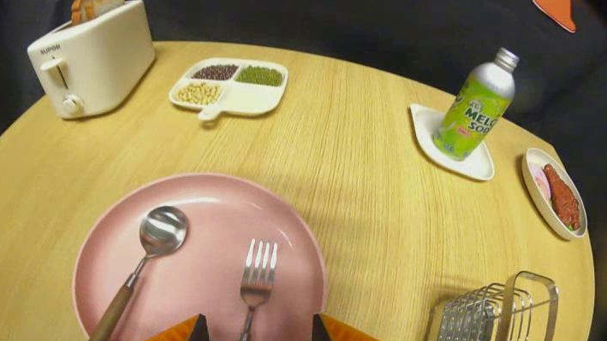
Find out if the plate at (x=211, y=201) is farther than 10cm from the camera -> Yes
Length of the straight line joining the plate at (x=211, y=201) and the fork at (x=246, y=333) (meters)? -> 0.137
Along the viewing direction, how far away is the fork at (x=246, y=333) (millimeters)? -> 168
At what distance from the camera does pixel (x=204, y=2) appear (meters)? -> 0.547
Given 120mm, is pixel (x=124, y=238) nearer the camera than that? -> No
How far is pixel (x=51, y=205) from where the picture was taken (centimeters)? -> 21.6
